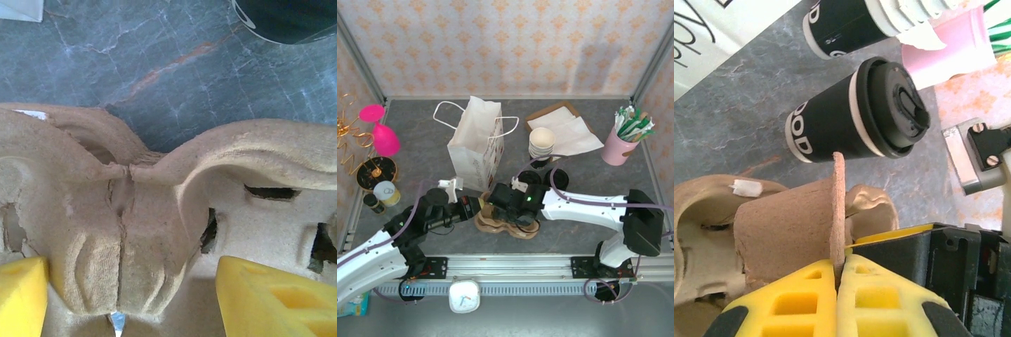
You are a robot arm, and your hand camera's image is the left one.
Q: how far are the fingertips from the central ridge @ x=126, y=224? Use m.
0.025 m.
